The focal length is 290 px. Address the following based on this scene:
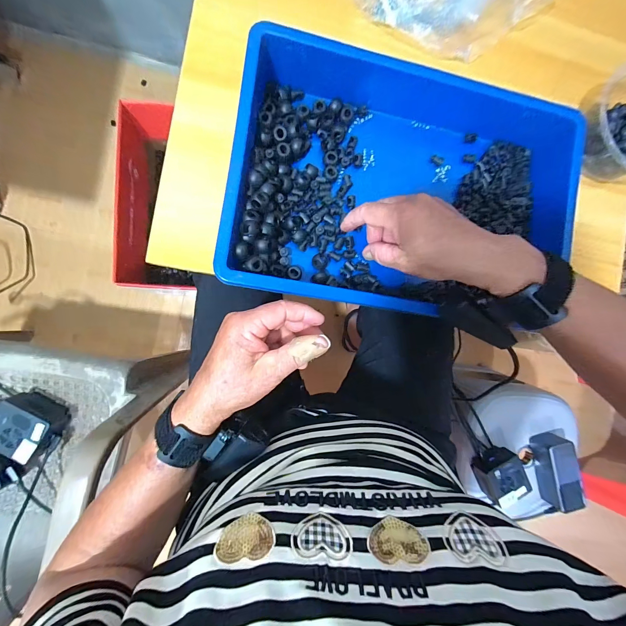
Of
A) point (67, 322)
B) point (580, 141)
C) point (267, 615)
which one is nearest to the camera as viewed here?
point (267, 615)

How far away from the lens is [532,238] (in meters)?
0.358

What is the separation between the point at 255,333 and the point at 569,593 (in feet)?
0.787

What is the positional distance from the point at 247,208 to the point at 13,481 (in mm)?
565

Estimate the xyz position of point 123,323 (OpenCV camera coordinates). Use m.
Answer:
(-0.508, 0.027, 0.785)

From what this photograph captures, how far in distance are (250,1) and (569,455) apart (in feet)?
2.887

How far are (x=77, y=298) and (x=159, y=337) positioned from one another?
0.732ft

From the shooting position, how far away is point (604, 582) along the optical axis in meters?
0.164

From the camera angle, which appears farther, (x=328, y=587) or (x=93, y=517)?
(x=93, y=517)

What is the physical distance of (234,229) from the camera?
272 mm

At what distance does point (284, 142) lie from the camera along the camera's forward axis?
0.306 m

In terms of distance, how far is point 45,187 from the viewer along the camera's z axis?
0.810m

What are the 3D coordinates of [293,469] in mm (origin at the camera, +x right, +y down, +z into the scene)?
(-18, 139, 259)

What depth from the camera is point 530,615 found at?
0.145m

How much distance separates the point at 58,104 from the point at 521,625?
4.215 feet

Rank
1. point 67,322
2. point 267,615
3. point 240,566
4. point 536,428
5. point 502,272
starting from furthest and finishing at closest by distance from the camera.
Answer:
point 67,322 > point 536,428 > point 502,272 > point 240,566 > point 267,615

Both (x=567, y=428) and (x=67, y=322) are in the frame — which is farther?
(x=67, y=322)

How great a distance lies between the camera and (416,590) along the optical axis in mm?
156

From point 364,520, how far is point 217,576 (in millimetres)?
92

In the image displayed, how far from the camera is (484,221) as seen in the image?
35.3 centimetres

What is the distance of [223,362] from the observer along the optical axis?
0.236 meters

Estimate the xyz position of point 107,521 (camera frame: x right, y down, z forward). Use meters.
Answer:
(-0.171, 0.173, 0.243)

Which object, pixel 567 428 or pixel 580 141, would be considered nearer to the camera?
pixel 580 141
